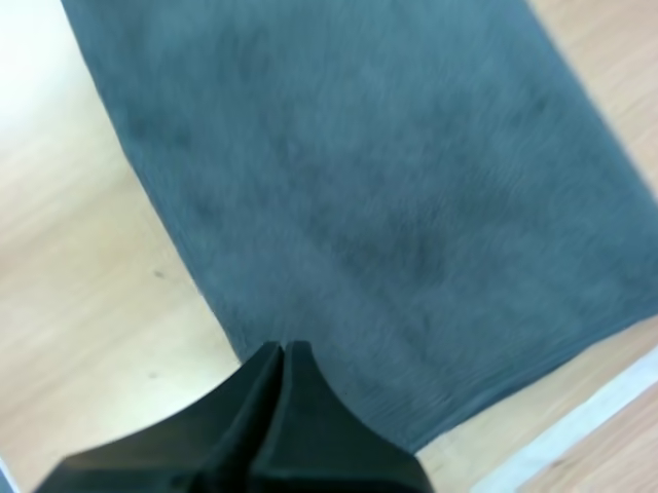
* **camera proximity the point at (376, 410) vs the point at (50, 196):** the point at (376, 410)
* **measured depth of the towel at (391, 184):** 18 centimetres
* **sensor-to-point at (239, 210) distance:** 17 centimetres
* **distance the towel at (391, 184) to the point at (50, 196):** 16 centimetres
